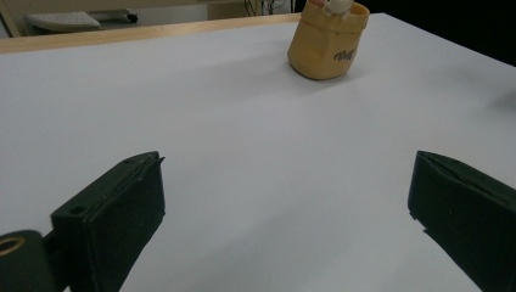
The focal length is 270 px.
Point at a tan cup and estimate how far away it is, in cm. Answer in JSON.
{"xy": [329, 40], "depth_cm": 29.1}
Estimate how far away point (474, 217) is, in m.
0.067
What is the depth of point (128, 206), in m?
0.070
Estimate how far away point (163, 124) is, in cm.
23.0
